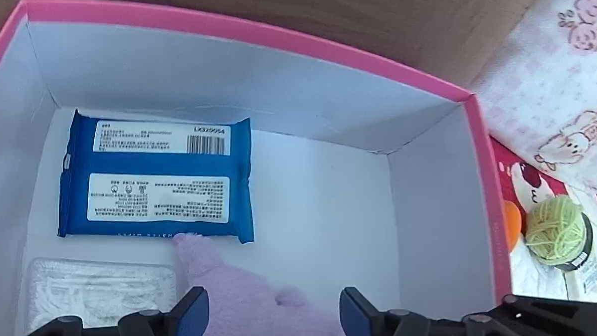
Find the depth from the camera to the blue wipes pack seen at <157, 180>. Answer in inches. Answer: about 9 in
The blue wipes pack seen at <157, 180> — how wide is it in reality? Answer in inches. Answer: about 3 in
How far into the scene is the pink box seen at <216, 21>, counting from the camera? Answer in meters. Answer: about 0.17 m
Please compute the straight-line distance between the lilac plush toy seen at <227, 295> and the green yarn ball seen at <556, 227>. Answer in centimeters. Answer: about 34 cm
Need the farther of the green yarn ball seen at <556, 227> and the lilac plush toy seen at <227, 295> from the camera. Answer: the green yarn ball
